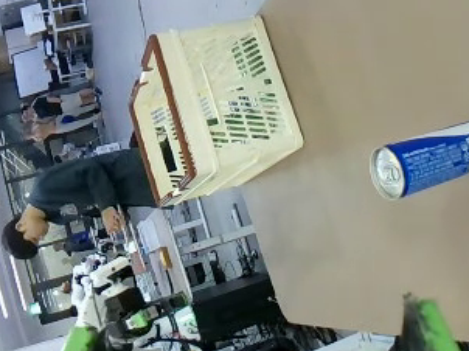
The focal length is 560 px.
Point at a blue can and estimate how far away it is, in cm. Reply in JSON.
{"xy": [434, 162], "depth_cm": 53.4}
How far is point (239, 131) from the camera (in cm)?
92.5
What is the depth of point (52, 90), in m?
5.421
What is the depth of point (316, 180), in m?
0.963
